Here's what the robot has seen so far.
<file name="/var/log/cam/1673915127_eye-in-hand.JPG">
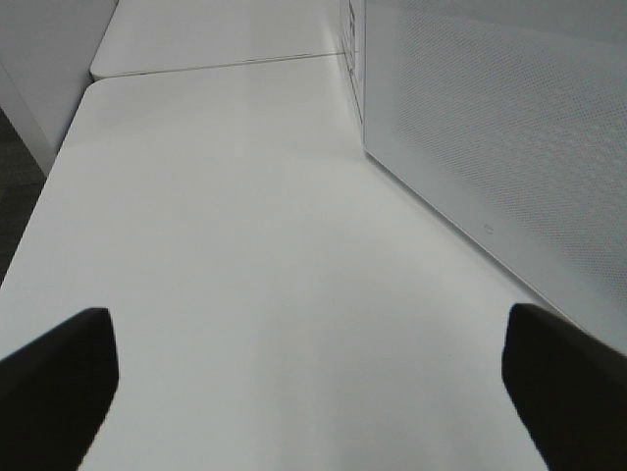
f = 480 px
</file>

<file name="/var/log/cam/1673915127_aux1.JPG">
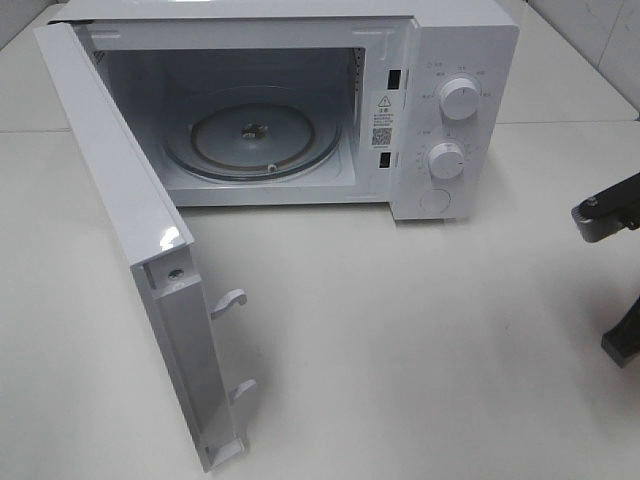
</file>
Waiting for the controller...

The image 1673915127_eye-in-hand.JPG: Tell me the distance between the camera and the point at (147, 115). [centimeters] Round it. Somewhere near 61 centimetres.
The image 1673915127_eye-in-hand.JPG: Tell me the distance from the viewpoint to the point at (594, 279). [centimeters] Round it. About 34 centimetres from the camera.
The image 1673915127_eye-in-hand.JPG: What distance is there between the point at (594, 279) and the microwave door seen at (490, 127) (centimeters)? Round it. Looks like 13 centimetres.
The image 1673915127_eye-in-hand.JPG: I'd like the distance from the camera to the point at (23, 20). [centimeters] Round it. The point at (23, 20) sits about 54 centimetres away.
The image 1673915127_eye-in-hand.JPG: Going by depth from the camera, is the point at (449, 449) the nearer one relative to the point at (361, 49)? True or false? true
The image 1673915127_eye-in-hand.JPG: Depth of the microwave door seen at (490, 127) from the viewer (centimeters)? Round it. I'd say 35 centimetres.
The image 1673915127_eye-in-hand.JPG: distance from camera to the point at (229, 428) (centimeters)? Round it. 36 centimetres from the camera.
